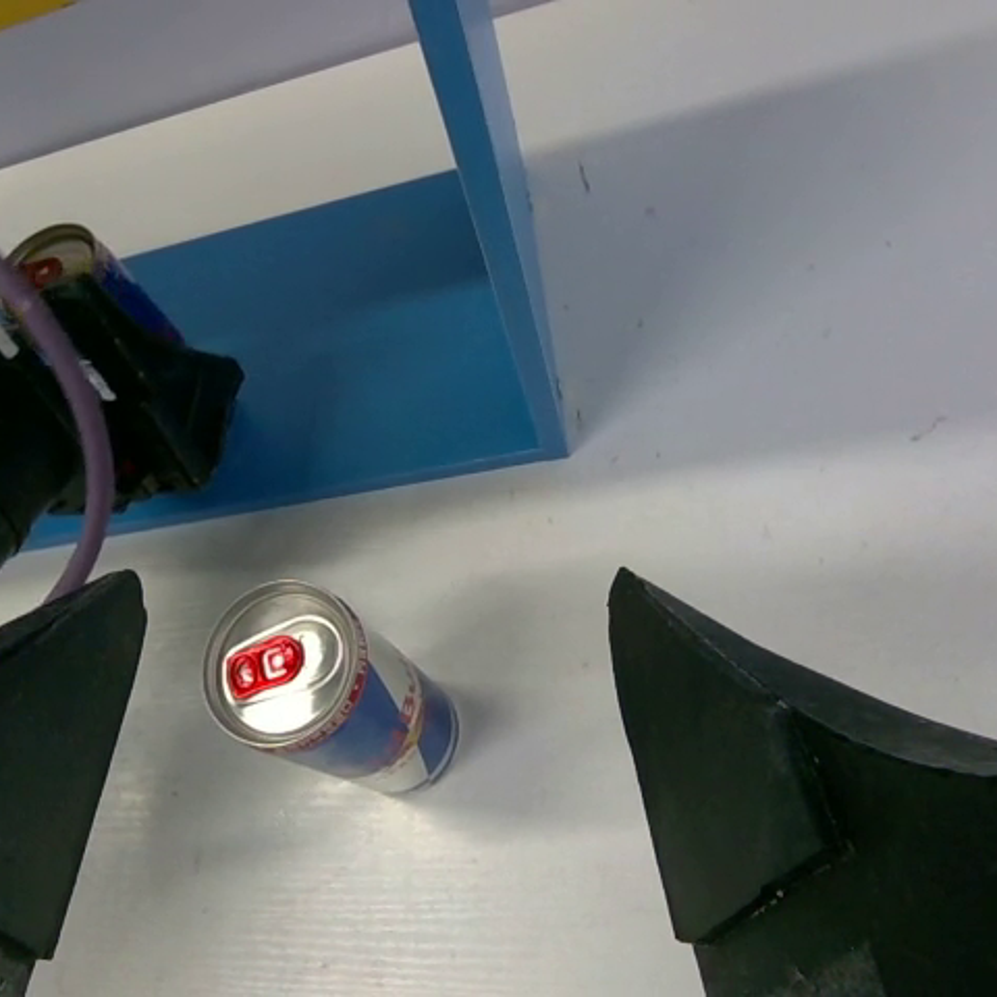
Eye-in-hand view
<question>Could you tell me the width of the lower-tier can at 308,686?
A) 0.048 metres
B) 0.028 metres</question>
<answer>A</answer>
